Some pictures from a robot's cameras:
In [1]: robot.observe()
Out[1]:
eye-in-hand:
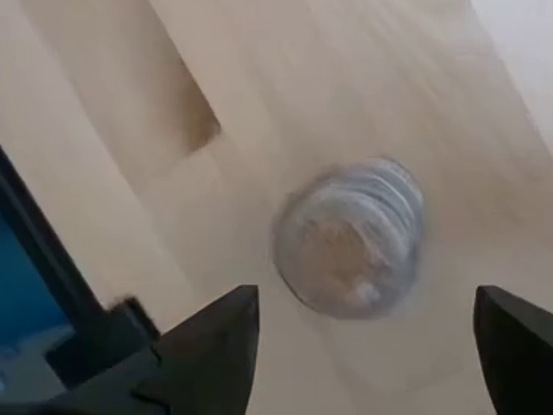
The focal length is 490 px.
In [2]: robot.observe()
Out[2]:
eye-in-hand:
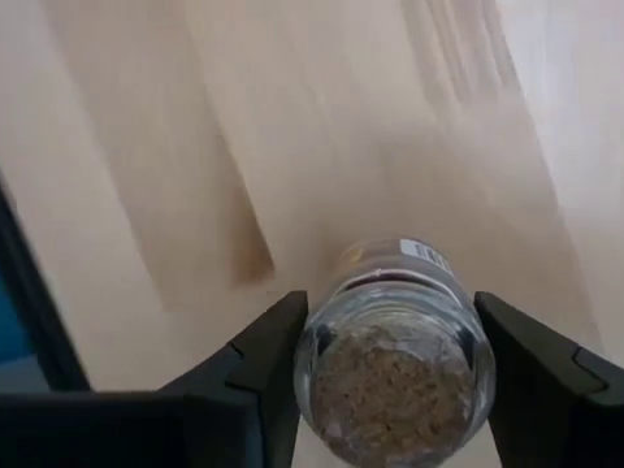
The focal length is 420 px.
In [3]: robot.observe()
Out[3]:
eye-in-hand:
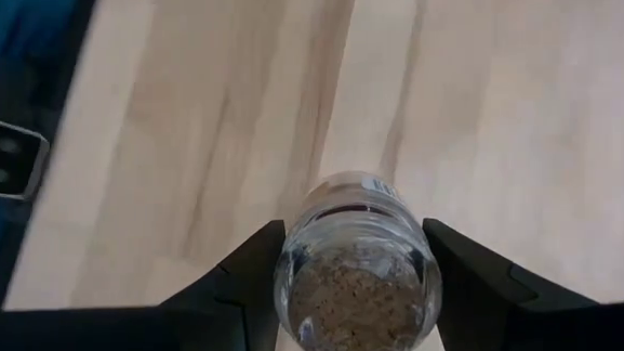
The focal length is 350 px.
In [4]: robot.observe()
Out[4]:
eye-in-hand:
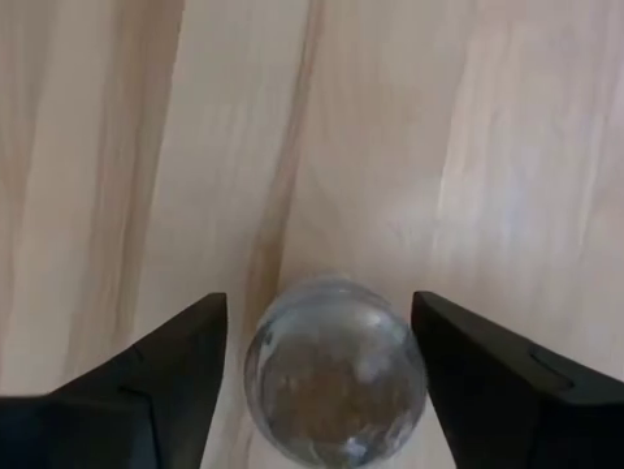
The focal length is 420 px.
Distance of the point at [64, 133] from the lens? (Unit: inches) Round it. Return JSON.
{"estimate_in": 5}
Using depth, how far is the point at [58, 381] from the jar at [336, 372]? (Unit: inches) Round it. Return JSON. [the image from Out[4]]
{"estimate_in": 4}
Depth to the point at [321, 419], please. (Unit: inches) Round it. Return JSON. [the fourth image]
{"estimate_in": 3}
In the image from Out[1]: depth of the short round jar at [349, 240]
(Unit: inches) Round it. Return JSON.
{"estimate_in": 5}
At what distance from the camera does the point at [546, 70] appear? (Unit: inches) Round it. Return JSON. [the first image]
{"estimate_in": 6}
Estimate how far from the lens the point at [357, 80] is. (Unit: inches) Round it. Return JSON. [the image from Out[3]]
{"estimate_in": 9}
